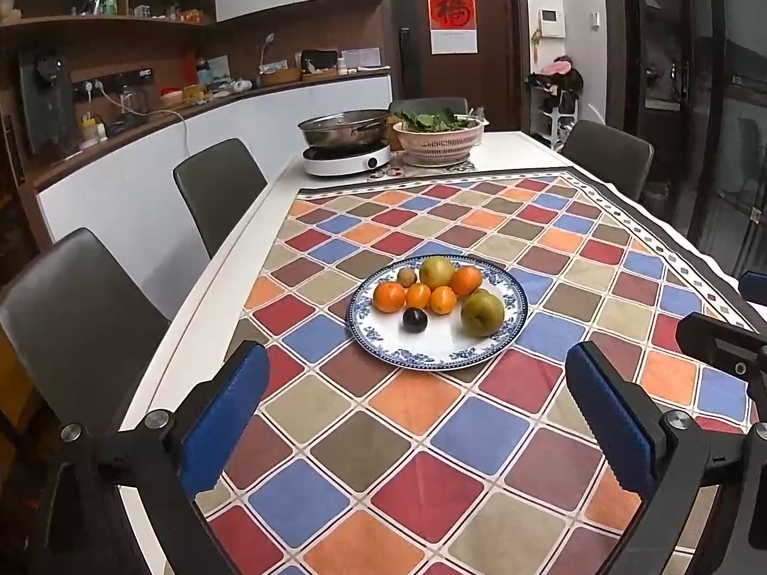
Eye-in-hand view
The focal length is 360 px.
- With only the camera's flash lighting them and equally reflective surfaces, which should I tell someone will look dimmer, the big yellow-green fruit near <435, 270> or the cooker?
(A) the big yellow-green fruit
(B) the cooker
- B
- If this were one lens of a stereo pair, which would show the larger disparity between left and right images: the dark plum or the cooker?
(A) the dark plum
(B) the cooker
- A
- If a detector's box for the cooker landed squarely on the green pear, is the box displaced to the left or right of where it belongs?
(A) left
(B) right
- B
- In a mirrored, selfie-style preview of this shot, which way from the cooker is the green pear: left or right?
(A) left
(B) right
- A
